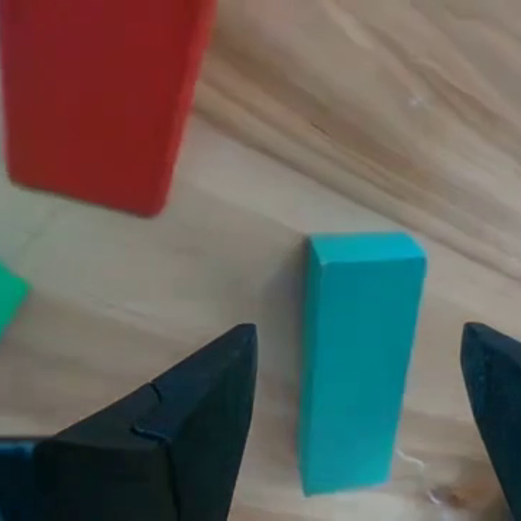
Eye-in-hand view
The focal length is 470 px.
<question>In image coordinates where y increases downward, which object has the bigger y value: the teal-green block at (x=366, y=267) or the red block at (x=100, y=57)?</question>
<answer>the teal-green block</answer>
<question>Turn the photo upside down with a half-turn. Is the teal-green block at (x=366, y=267) then to the left or right of the red block at (x=100, y=57)?</question>
<answer>left</answer>
<question>If a strip of tape covers one side edge of the picture far enough to hide the teal-green block at (x=366, y=267) but not the red block at (x=100, y=57), which edge is it on: left or right?</question>
<answer>right</answer>
